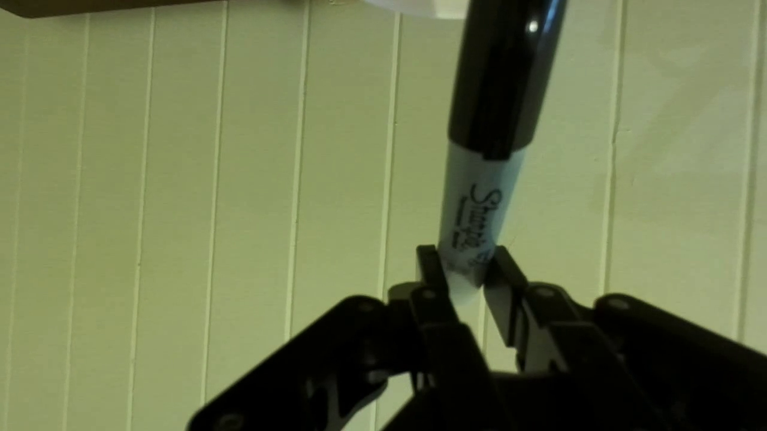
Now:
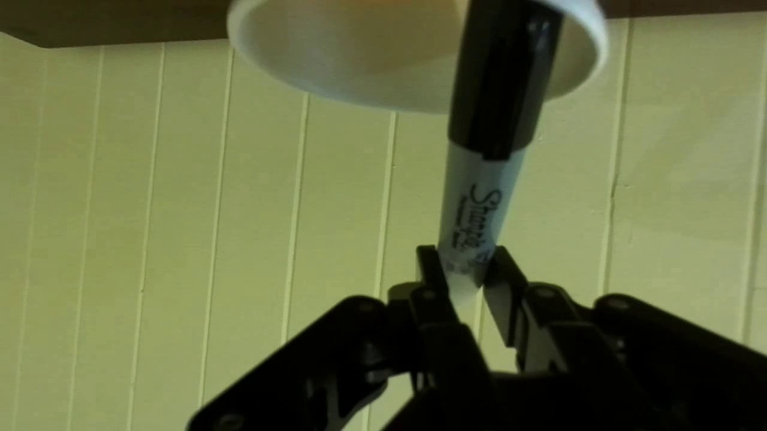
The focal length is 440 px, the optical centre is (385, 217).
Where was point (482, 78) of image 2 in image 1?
on the gripper
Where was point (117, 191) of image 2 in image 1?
[110, 166]
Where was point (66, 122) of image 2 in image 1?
[52, 98]
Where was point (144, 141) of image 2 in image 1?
[136, 113]
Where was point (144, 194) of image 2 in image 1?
[139, 167]
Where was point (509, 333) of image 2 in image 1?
on the gripper
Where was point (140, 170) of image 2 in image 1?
[134, 143]
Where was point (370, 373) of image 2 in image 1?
on the gripper
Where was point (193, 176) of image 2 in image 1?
[190, 146]
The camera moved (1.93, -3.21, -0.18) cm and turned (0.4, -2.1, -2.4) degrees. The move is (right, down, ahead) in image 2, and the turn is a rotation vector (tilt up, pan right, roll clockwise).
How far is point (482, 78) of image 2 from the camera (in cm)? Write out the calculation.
Match in image 1: it moves with the camera, so can't triangulate
Depth ≈ 9.8 cm
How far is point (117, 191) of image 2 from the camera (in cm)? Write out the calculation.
Match in image 1: (110, 166)
Lens distortion: small
With the camera's turn undone = (110, 166) rotated by (-0.4, 2.1, 2.4) degrees = (134, 159)
Parallax in y = 159 − 191 = -32 px
Pixels from centre = 159 − 217 = -58 px
Depth = (focal length × move down − pixels from centre × move ahead) ÷ parallax = (440 × (-3.21) − (-58) × (-0.18)) ÷ (-32) = (-1412.4 − 10.44) ÷ (-32) = -1422.84 ÷ (-32) = 44.5 cm
